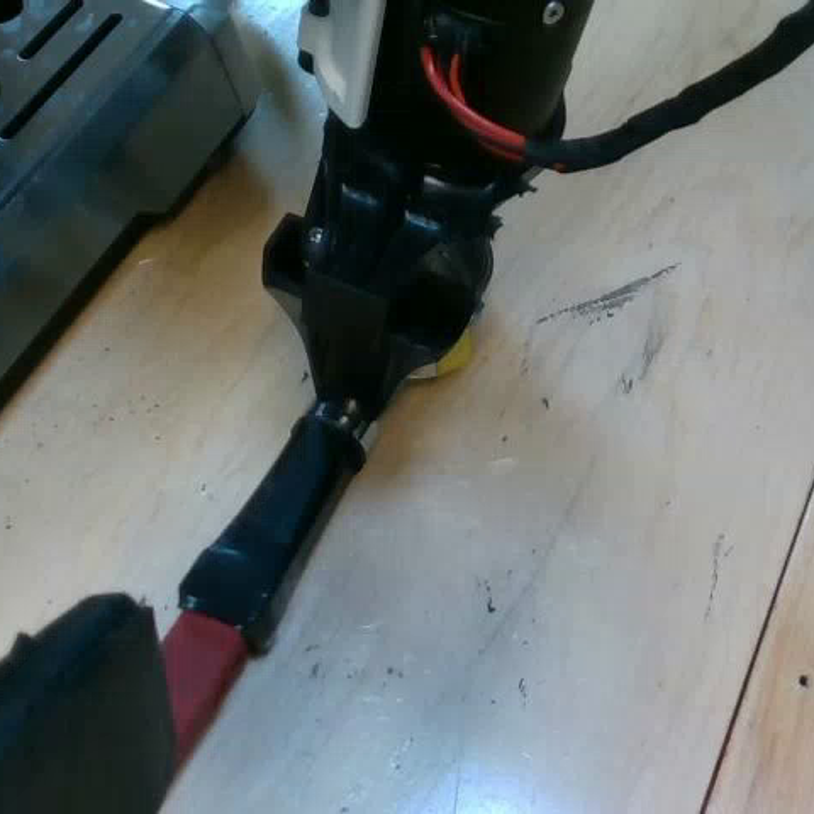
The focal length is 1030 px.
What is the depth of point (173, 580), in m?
0.32
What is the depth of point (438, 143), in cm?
23.8
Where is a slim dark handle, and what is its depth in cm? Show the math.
Position in the image: (236, 577)
Opposite edges: (221, 620), (340, 419)
Size in pixels = sqrt((340 - 221)^2 + (620 - 419)^2) = 234 px
True size: about 7.1 cm
Depth = focal length * true size / size in pixels = 1030 * 7.1 / 234 = 31.3 cm
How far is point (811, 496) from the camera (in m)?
0.35
